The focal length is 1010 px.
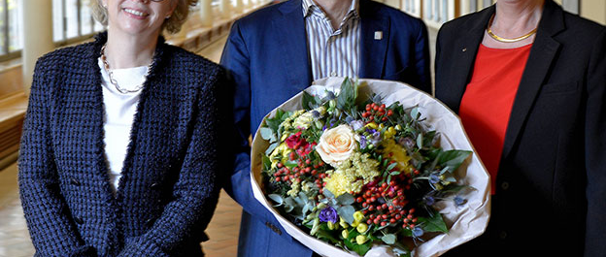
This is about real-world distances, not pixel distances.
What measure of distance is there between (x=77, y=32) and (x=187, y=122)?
50.4 feet

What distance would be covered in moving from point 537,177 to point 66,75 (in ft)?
3.29

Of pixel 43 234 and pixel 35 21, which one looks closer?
pixel 43 234

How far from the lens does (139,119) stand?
2113 mm

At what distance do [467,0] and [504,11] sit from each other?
63.1 ft

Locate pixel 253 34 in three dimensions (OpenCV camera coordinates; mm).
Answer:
(-105, -203, 2179)

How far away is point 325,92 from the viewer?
196 centimetres

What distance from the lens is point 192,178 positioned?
7.00 feet

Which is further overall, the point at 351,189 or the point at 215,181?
the point at 215,181

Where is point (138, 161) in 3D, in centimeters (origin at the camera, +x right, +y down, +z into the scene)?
(-34, 7, 211)

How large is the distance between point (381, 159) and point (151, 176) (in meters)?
0.55

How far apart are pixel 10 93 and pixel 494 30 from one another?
9.26 m

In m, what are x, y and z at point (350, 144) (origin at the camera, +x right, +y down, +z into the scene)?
(0.08, 0.03, 1.78)

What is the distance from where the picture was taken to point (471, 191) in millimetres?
1865

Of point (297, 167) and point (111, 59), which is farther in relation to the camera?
point (111, 59)

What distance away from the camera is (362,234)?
5.85 feet

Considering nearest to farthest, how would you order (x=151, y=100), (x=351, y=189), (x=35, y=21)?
(x=351, y=189) → (x=151, y=100) → (x=35, y=21)

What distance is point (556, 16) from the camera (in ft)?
6.96

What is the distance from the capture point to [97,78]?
2.14m

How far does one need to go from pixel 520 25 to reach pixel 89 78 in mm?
925

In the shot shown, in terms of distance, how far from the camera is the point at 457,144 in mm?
1905

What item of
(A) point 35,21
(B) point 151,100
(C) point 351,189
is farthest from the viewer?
(A) point 35,21

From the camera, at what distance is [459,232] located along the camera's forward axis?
1.83 m
